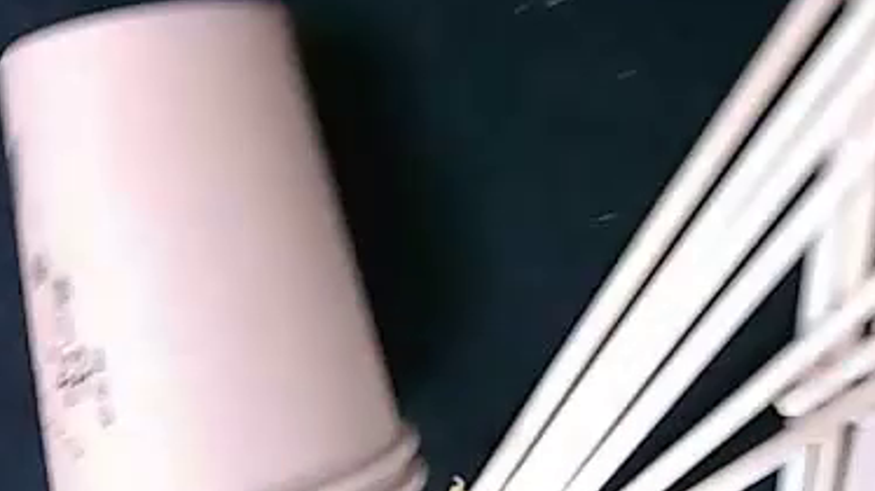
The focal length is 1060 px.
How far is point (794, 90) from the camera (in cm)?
21.5
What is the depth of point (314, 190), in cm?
19.6
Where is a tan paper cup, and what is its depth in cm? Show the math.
Position in the image: (209, 361)
Opposite edges: (30, 318), (346, 243)
Size in pixels = sqrt((346 - 30)**2 + (318 - 243)**2) = 325 px
Actual size ~ 5.9 cm
Distance = focal length * actual size / size in pixels = 1060 * 5.9 / 325 = 19.2 cm
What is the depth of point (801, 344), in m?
0.23
